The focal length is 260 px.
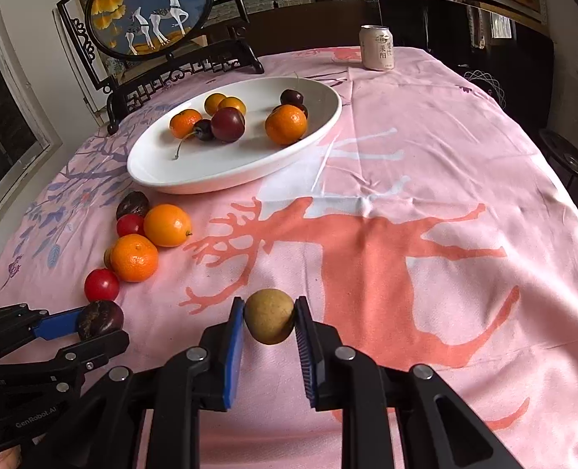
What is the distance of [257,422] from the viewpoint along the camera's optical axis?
0.11 metres

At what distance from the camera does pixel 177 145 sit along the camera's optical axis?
30.3 centimetres

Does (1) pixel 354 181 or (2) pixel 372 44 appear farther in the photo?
(2) pixel 372 44

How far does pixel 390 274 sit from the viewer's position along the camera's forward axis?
0.486ft

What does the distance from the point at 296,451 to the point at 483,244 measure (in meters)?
0.17

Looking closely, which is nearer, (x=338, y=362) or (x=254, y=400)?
(x=338, y=362)

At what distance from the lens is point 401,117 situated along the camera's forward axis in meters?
0.26

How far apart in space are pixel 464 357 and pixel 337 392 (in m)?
0.09

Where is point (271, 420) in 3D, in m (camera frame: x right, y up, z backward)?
(-0.007, -0.095, -0.107)

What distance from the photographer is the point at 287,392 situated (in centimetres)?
11.7

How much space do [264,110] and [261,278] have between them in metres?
0.25

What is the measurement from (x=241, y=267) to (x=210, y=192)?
0.09 m

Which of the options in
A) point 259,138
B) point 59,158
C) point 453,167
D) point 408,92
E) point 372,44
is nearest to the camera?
point 453,167

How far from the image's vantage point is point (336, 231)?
0.582 feet

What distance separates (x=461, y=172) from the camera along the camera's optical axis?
7.48 inches

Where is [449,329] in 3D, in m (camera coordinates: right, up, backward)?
(0.091, -0.052, -0.118)

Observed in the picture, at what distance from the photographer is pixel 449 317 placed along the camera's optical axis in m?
0.12

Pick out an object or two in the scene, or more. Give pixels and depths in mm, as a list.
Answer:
- tan fruit [269,315]: 109 mm
